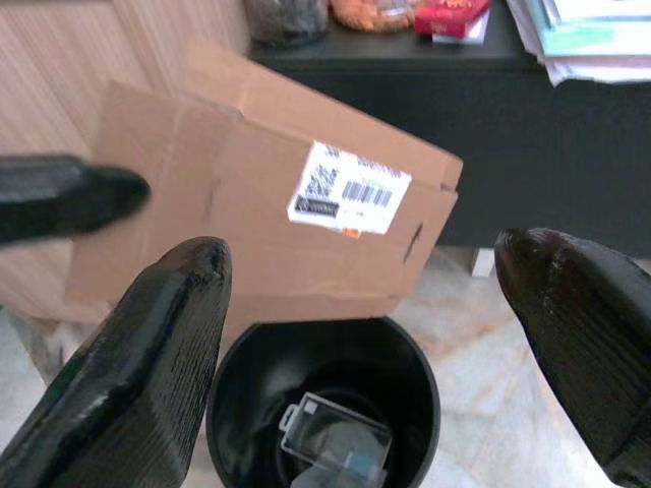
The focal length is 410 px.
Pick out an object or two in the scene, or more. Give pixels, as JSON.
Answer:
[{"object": "clear plastic container", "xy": [336, 441]}]

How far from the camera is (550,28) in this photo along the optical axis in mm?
410

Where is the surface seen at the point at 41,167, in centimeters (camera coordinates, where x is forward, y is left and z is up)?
(14.2, 9.7, 2.5)

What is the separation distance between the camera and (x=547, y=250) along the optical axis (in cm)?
8.0

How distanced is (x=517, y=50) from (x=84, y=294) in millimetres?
477

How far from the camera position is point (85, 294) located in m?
0.193

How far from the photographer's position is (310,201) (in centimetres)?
24.3

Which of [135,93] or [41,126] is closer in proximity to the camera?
[135,93]

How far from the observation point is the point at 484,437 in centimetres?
71.9

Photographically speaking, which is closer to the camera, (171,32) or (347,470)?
(171,32)

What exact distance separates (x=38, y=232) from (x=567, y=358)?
0.541ft

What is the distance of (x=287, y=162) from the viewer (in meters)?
0.218

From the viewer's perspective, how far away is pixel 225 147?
0.633 feet

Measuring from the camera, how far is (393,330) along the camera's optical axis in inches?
23.20

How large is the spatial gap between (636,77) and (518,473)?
0.610 meters

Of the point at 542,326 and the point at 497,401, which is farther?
the point at 497,401

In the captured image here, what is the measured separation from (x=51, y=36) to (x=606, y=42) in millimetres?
501

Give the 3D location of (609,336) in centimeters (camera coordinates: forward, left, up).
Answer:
(6.5, -4.5, -1.5)
